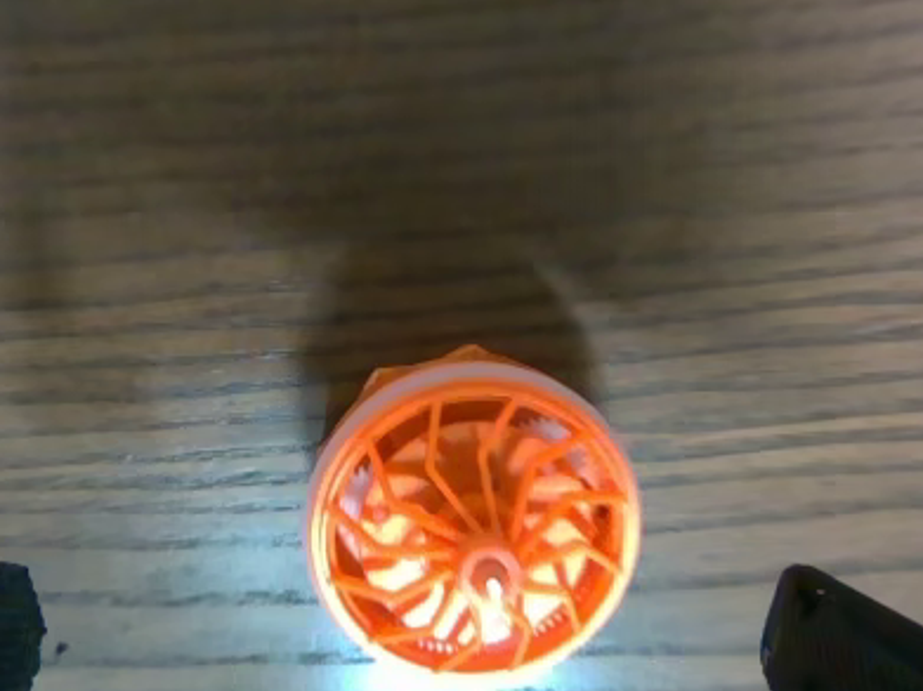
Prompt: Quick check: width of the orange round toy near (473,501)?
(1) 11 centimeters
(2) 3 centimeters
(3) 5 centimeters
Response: (3) 5 centimeters

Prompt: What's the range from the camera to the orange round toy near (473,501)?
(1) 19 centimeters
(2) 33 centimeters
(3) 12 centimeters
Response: (3) 12 centimeters

